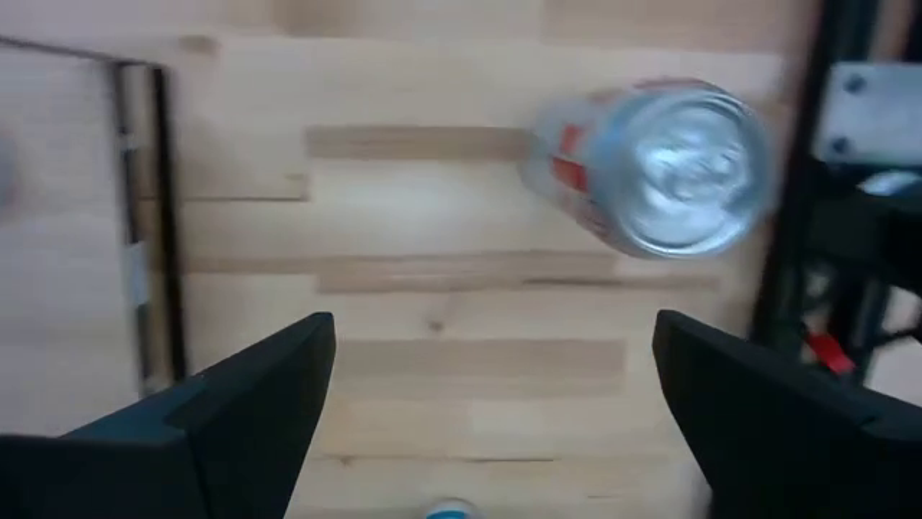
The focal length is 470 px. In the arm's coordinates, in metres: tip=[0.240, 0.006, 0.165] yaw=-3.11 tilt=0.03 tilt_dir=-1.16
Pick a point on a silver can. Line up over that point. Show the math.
Silver can: at (649, 160)
Where the gripper would land: (481, 194)
Error right in the image ≈ 0.052 m
Error up in the image ≈ 0.034 m
Image right, in the arm's axes = (cos(yaw), sin(yaw)) = (cos(-3.11), sin(-3.11)) = (-1.000, -0.032)
Image up, in the arm's axes = (-sin(yaw), cos(yaw)) = (0.032, -1.000)
Move = error right * image right + error up * image up = 0.052 * (-1.000, -0.032) + 0.034 * (0.032, -1.000) = (-0.051, -0.036) m
Goal = tip + move = (0.240, 0.006) + (-0.051, -0.036) = (0.189, -0.030) m
Length of the move = sqrt((-0.051)^2 + (-0.036)^2) = 0.062 m
Lined up already (within 0.02 m)? 0.062 >= 0.02, so no
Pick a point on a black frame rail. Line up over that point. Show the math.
Black frame rail: at (117, 65)
Where the gripper would land: (481, 194)
Error right in the image ≈ -0.172 m
Error up in the image ≈ 0.067 m
Image right, in the arm's axes = (cos(yaw), sin(yaw)) = (cos(-3.11), sin(-3.11)) = (-1.000, -0.032)
Image up, in the arm's axes = (-sin(yaw), cos(yaw)) = (0.032, -1.000)
Move = error right * image right + error up * image up = -0.172 * (-1.000, -0.032) + 0.067 * (0.032, -1.000) = (0.174, -0.061) m
Goal = tip + move = (0.240, 0.006) + (0.174, -0.061) = (0.414, -0.055) m
Length of the move = sqrt(0.174^2 + (-0.061)^2) = 0.184 m
Lined up already (within 0.02 m)? 0.184 >= 0.02, so no
